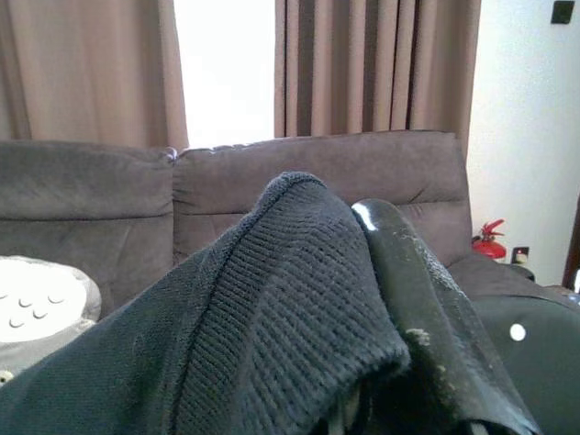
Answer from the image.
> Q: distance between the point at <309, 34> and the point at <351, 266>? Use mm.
~1224 mm
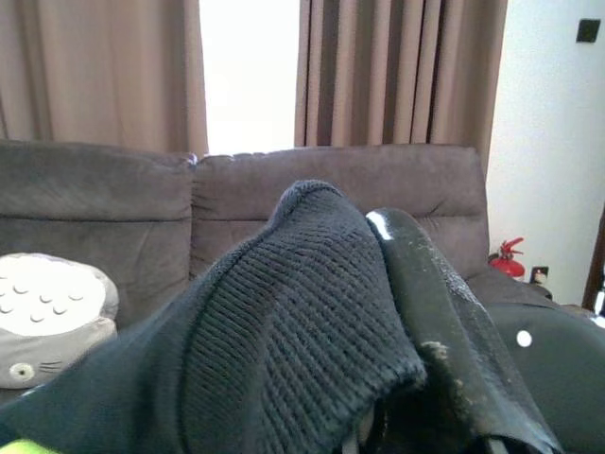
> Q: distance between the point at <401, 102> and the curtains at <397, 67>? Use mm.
~110 mm
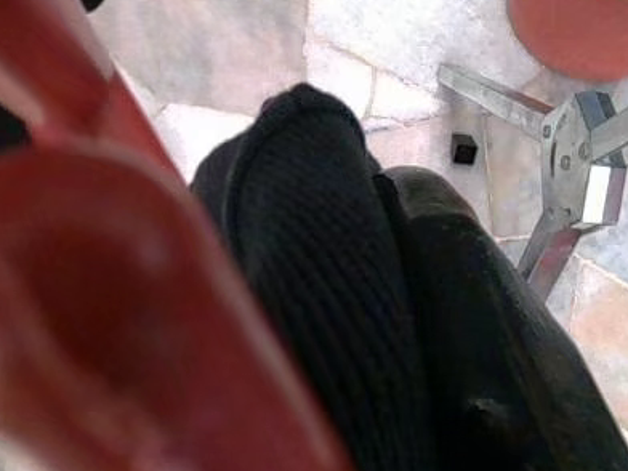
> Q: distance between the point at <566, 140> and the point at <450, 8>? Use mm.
~369 mm
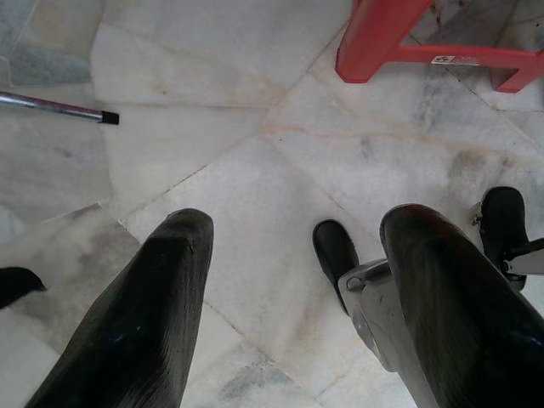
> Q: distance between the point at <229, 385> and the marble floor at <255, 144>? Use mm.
~480 mm
